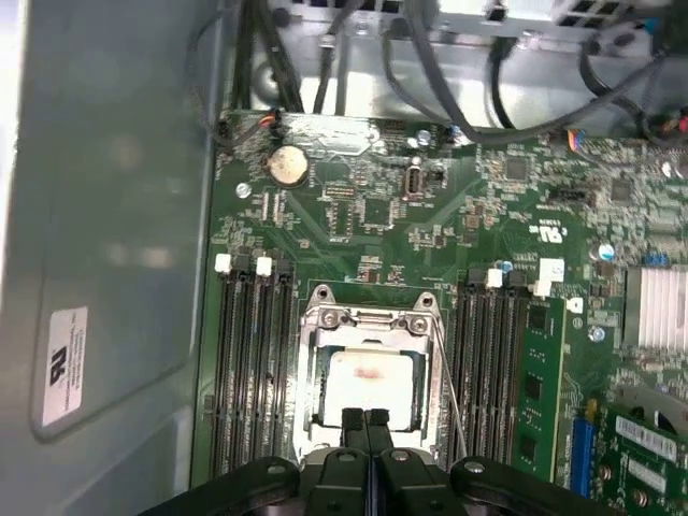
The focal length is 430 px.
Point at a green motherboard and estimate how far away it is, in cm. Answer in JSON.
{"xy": [502, 257], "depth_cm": 22.8}
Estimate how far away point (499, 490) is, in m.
0.099
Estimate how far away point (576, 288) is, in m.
0.228
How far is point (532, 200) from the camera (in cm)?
22.9
